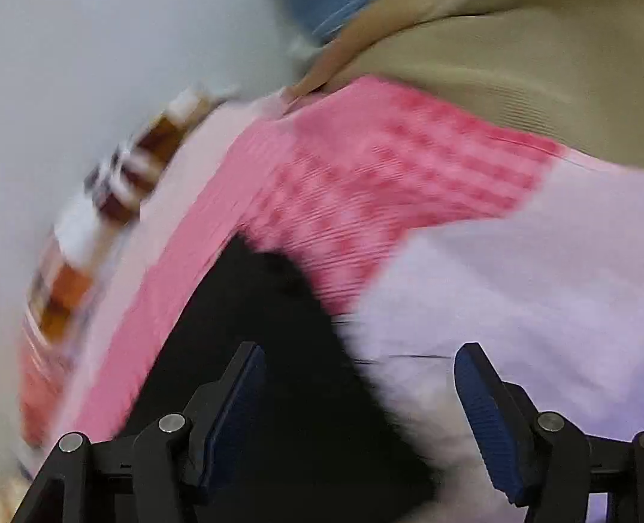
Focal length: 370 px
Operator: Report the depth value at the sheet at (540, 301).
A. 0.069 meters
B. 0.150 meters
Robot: B
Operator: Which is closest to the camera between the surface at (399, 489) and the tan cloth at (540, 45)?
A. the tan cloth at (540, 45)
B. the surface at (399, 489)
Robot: B
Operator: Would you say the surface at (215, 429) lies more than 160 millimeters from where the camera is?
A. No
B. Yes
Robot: A
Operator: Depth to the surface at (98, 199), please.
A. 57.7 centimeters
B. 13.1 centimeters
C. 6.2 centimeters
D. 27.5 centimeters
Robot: A
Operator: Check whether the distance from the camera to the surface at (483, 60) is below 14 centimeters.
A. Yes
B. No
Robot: B
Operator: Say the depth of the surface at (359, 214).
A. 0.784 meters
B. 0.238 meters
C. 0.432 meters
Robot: B
